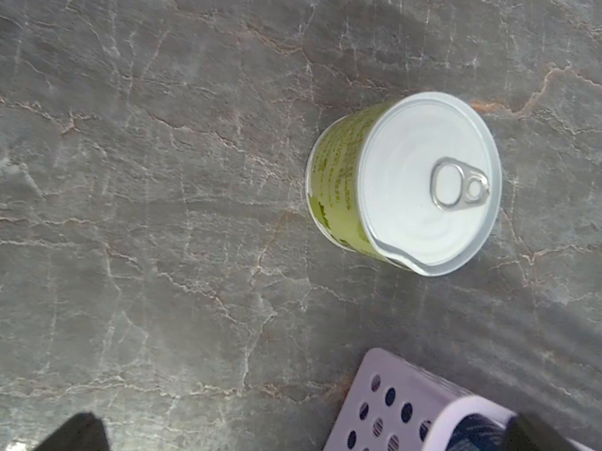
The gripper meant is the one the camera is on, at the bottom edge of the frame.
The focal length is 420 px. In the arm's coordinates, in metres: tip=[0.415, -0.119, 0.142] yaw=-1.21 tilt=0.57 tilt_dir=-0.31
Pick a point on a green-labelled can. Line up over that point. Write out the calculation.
Green-labelled can: at (402, 184)
Where the gripper would land: (205, 297)
Gap right in the image ≈ 0.074 m
Gap up in the image ≈ 0.053 m
Image right, in the arm's axes = (cos(yaw), sin(yaw)) = (cos(-1.21), sin(-1.21)) = (0.353, -0.936)
Image up, in the arm's axes = (-sin(yaw), cos(yaw)) = (0.936, 0.353)
Move = gap right * image right + gap up * image up = 0.074 * (0.353, -0.936) + 0.053 * (0.936, 0.353) = (0.076, -0.051) m
Goal = tip + move = (0.415, -0.119) + (0.076, -0.051) = (0.491, -0.170) m
Length of the move = sqrt(0.076^2 + (-0.051)^2) = 0.092 m
Lined up to begin with (within 0.02 m)? 0.092 >= 0.02, so no
